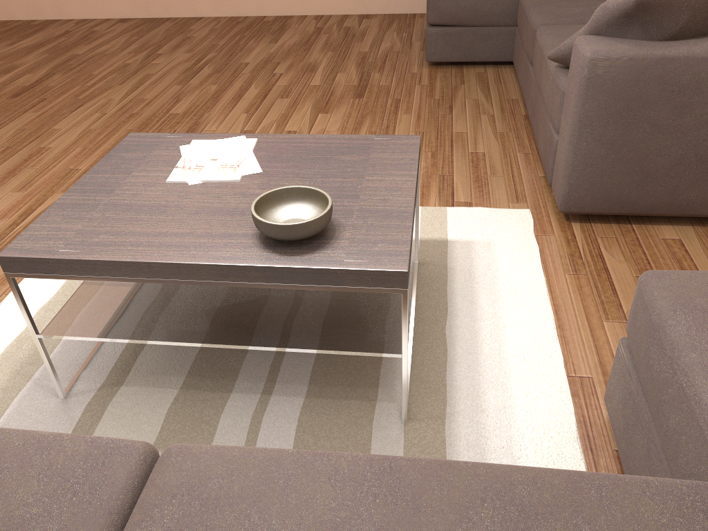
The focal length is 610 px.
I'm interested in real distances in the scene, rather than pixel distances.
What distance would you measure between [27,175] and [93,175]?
1.67m

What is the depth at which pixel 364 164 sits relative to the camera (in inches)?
79.8

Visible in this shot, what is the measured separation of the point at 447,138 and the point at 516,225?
1035 mm

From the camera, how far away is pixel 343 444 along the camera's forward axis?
177 centimetres

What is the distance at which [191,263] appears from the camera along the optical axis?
159cm

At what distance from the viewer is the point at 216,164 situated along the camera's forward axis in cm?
206

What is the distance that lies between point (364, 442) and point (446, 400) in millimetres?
295

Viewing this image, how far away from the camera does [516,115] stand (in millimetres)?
3818

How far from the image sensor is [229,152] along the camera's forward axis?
7.01ft

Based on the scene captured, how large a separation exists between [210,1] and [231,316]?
549 centimetres

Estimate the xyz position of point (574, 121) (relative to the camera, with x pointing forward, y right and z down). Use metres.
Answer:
(2.46, 0.88, -0.58)

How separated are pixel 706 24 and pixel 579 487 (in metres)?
2.10

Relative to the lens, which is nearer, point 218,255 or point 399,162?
point 218,255

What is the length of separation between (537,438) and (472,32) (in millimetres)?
3510

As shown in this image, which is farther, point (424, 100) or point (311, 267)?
point (424, 100)

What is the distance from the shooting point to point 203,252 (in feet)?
5.32

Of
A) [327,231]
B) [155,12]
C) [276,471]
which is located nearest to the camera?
[276,471]

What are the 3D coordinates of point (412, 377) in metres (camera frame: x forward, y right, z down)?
(1.98, 0.19, 0.36)

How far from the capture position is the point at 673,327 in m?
1.34

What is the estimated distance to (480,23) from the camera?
4.43m

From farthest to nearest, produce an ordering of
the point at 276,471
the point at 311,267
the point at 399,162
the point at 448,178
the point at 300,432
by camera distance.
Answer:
the point at 448,178, the point at 399,162, the point at 300,432, the point at 311,267, the point at 276,471

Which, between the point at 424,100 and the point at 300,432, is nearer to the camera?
the point at 300,432

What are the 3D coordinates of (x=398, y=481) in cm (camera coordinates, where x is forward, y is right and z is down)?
(101, 7, 36)
